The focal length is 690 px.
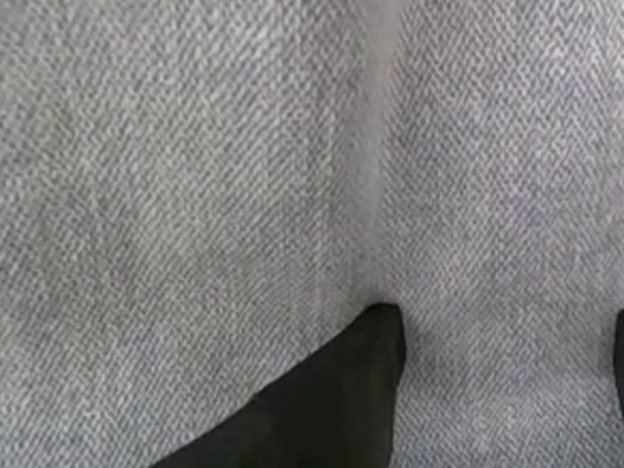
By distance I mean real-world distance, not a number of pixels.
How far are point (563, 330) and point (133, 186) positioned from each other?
2.75 inches

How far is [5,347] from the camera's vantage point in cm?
11.9

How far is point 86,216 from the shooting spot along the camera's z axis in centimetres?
10.9

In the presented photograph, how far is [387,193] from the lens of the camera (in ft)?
0.342

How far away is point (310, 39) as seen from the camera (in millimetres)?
95

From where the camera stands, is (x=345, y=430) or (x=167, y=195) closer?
(x=345, y=430)

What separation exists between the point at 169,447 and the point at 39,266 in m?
0.037

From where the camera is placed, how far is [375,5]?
93 millimetres

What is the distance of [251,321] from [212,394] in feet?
0.050

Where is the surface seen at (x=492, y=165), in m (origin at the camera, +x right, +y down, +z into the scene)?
(0.026, -0.010, 0.099)

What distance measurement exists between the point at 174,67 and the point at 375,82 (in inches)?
1.08

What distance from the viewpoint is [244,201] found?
105mm

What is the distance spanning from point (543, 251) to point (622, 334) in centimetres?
1.7

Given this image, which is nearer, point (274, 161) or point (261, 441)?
point (261, 441)

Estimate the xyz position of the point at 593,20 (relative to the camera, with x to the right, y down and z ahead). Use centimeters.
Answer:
(3.8, -2.9, 9.0)

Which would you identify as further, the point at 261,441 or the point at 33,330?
the point at 33,330

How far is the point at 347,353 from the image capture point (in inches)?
3.42

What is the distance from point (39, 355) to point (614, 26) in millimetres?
101

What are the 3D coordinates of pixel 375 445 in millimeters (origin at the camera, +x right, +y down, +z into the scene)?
(8, 27, 87)

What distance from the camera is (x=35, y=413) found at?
123 mm

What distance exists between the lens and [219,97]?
10.0 cm
